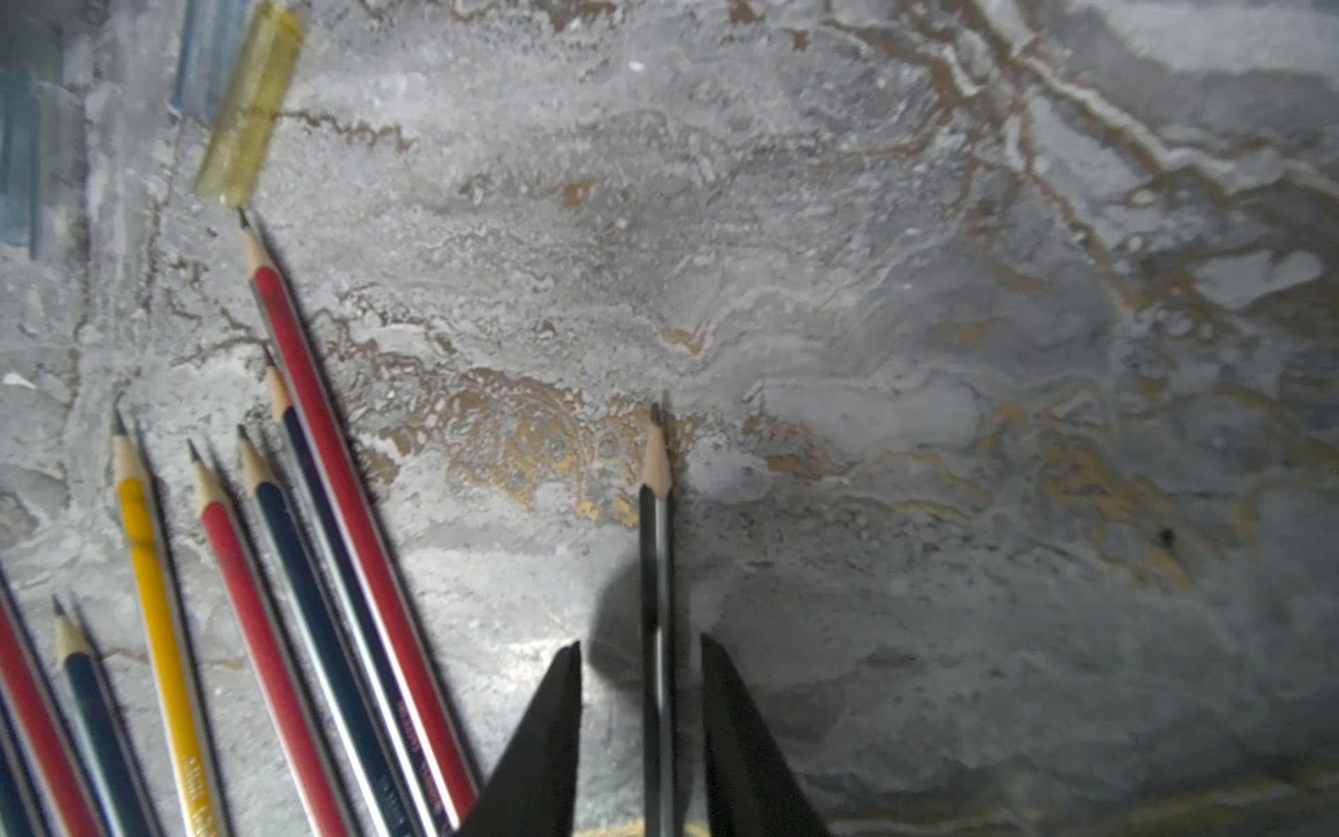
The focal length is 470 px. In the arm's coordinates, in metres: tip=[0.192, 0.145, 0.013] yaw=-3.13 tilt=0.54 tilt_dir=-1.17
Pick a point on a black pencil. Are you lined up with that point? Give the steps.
Black pencil: at (657, 580)
Where the gripper would land: (658, 659)
Offset right in the image ≈ -0.001 m
Offset up in the image ≈ 0.017 m
Image right, in the arm's axes = (cos(yaw), sin(yaw)) = (cos(-3.13), sin(-3.13)) = (-1.000, -0.012)
Image up, in the arm's axes = (-sin(yaw), cos(yaw)) = (0.012, -1.000)
Move = offset right × image right + offset up × image up = -0.001 × (-1.000, -0.012) + 0.017 × (0.012, -1.000) = (0.001, -0.017) m
New position = tip + move = (0.192, 0.145) + (0.001, -0.017) = (0.193, 0.128) m
Length of the move = √(0.001² + (-0.017)²) = 0.017 m
Lined up (within 0.02 m)? 0.017 < 0.02, so yes
